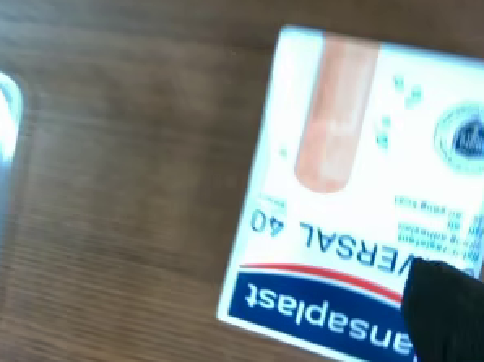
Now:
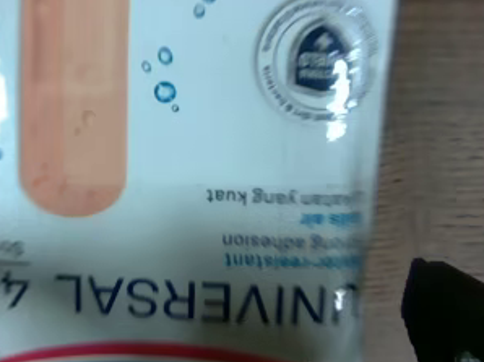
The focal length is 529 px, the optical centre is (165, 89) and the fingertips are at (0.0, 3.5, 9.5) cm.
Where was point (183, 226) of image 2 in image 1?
[377, 211]
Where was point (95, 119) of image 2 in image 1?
[341, 145]
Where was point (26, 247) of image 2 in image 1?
[287, 203]
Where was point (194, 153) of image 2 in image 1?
[391, 174]
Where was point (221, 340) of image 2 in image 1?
[386, 282]
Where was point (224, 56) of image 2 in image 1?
[418, 126]
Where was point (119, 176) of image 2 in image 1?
[346, 176]
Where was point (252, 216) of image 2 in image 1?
[418, 216]
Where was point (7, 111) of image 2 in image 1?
[295, 132]
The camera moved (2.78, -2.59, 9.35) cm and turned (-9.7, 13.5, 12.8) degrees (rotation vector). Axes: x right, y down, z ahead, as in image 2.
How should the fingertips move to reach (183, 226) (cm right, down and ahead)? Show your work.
In image 1: (377, 211)
Lens distortion: small
Corrected for the turn = (377, 211) rotated by (9.7, -13.5, -12.8) degrees = (251, 83)
Shift in y = 83 - 226 = -143 px
Pixels from centre = 83 - 89 = -6 px
Depth = (focal length · move down - pixels from centre · move ahead) / shift = (529 · (-2.59) - (-6) · 9.35) / (-143) = (-1370.11 - (-56.1)) / (-143) = -1314.01 / (-143) = 9.2 cm
Right of the camera = (x - centre x) · depth / focal length = (183 - 165) · 9.2 / 529 = 0.3 cm
Down from the camera = (y - centre y) · depth / focal length = (226 - 89) · 9.2 / 529 = 2.4 cm
Offset = (right, down, depth) - fingertips = (0.3, 2.4, 9.2) - (0.0, 3.5, 9.5) = (0.3, -1.1, -0.3) cm
Would closing now pinch that exact spot? maybe
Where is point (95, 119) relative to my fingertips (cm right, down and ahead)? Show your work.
In image 1: (341, 145)
Lens distortion: small
Corrected for the turn = (341, 145) rotated by (9.7, -13.5, -12.8) degrees = (209, 30)
Shift in x = 209 - 95 = 114 px
Pixels from centre = 209 - 165 = 44 px
Depth = (focal length · move right - pixels from centre · move ahead) / shift = (529 · 2.78 - 44 · 9.35) / 114 = (1470.62 - 411.4) / 114 = 1059.22 / 114 = 9.3 cm
Right of the camera = (x - centre x) · depth / focal length = (95 - 165) · 9.3 / 529 = -1.2 cm
Down from the camera = (y - centre y) · depth / focal length = (119 - 89) · 9.3 / 529 = 0.5 cm
Offset = (right, down, depth) - fingertips = (-1.2, 0.5, 9.3) - (0.0, 3.5, 9.5) = (-1.2, -3.0, -0.2) cm
Would closing now pinch that exact spot? no
